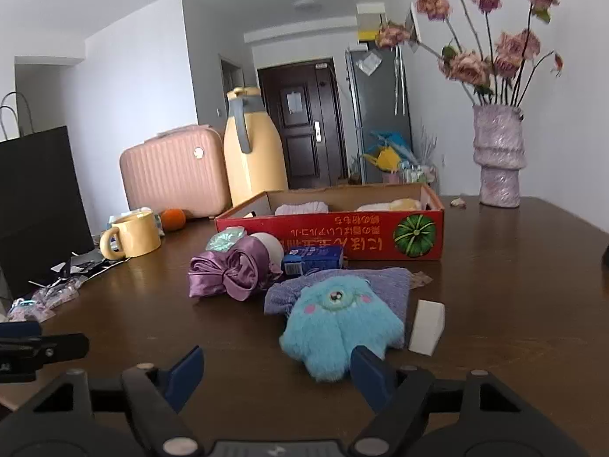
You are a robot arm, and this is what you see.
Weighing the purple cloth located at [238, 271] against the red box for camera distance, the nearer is the purple cloth.
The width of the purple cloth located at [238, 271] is 0.06 metres.
